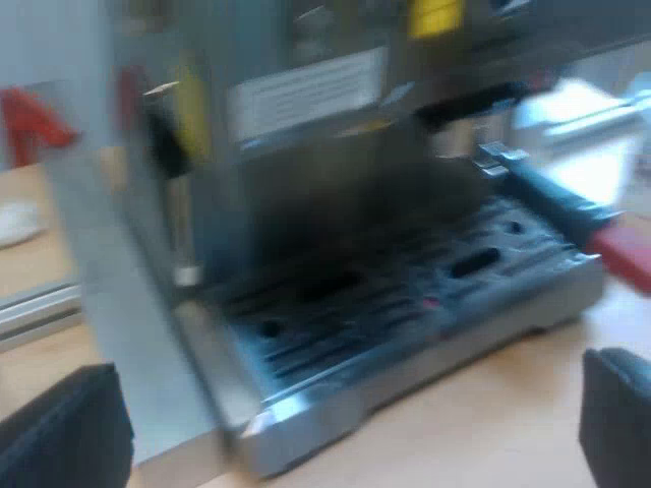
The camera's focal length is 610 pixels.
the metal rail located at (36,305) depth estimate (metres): 0.485
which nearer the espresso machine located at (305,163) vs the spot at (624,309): espresso machine located at (305,163)
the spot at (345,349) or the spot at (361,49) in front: spot at (361,49)
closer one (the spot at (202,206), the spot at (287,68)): spot at (287,68)
